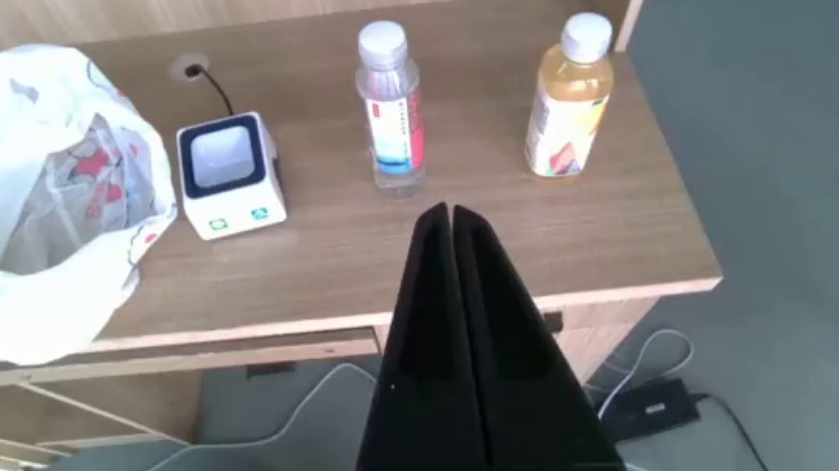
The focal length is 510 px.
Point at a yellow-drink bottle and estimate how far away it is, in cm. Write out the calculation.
Pixel: (566, 100)
Opposite edges: (536, 88), (607, 102)
Span in the image = √((607 - 536)² + (102 - 88)²) = 72 px
Physical span ≈ 6.5 cm
Distance = focal length · physical span / span in the image = 510 · 6.5 / 72 = 46.0 cm
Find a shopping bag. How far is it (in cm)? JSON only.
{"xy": [25, 191], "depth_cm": 58.5}
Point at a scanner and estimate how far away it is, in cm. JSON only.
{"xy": [231, 175], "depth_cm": 51.7}
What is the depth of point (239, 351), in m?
0.617
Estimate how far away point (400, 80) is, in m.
0.431
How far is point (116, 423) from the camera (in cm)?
104.8
